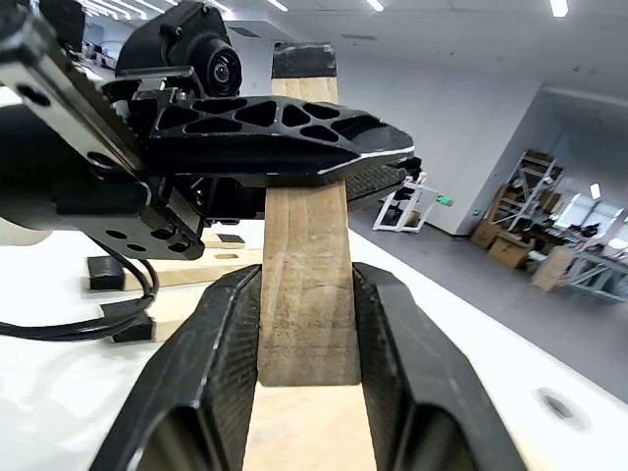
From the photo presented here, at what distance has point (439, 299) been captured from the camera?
483mm

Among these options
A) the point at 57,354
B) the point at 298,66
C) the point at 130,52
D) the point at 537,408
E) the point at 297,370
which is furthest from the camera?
the point at 537,408

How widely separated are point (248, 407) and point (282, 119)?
0.081m

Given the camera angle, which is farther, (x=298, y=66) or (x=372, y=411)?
(x=298, y=66)

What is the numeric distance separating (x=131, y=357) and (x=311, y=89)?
204mm

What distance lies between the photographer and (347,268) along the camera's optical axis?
9.3 centimetres

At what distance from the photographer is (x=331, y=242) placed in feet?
0.317

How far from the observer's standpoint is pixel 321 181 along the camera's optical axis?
9.7cm

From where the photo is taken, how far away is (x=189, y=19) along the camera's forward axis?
0.116 m

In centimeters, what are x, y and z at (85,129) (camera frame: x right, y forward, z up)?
(-5.1, 6.8, 2.9)

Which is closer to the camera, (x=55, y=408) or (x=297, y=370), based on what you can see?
(x=297, y=370)

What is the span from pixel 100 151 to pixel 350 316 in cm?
8.0

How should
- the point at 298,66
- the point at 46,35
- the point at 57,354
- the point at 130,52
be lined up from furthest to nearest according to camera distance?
the point at 57,354 > the point at 298,66 > the point at 130,52 > the point at 46,35

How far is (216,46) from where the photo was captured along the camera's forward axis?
0.126m

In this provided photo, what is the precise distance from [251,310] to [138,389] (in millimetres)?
32

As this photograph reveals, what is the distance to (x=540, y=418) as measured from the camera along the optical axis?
0.297 meters

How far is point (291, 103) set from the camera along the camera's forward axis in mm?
94

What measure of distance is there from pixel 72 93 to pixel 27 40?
1.1 centimetres

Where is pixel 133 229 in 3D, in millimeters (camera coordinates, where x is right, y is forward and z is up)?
(-53, 89, 8)

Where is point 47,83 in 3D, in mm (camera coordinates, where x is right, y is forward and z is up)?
(-51, 57, 33)

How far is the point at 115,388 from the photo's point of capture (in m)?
0.184

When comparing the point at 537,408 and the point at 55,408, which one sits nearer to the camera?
the point at 55,408
